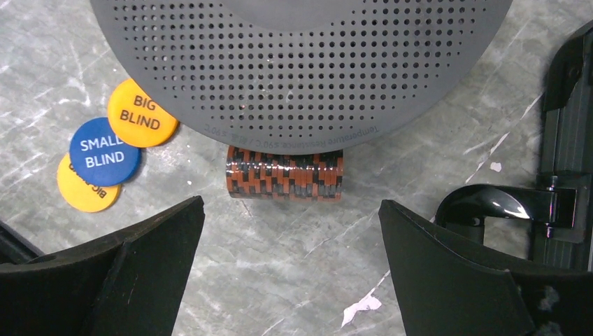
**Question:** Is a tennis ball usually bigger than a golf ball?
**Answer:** Yes, a tennis ball is usually bigger than a golf ball.

**Question:** Is it the spot at <301, 63> or the spot at <489, 203> that's farther from the camera?
**Answer:** the spot at <489, 203>

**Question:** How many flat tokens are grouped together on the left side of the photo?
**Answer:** three

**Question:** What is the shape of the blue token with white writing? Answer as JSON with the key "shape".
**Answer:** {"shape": "round"}

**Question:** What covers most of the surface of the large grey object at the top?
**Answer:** a pattern of small dark holes

